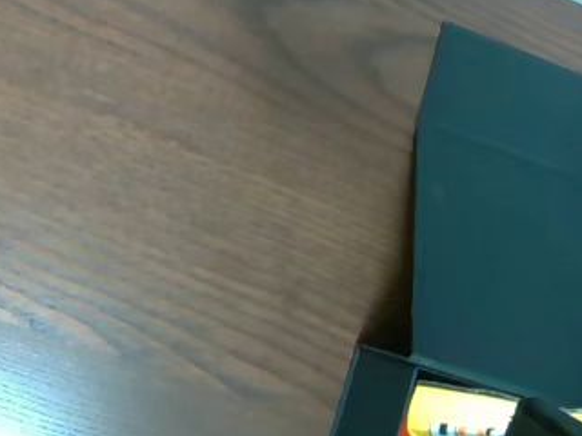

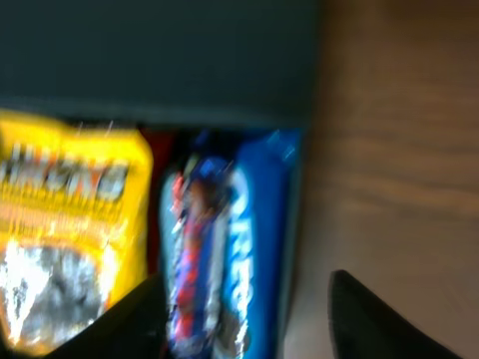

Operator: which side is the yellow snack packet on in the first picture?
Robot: Right.
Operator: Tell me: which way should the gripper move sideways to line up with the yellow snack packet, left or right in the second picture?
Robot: Left.
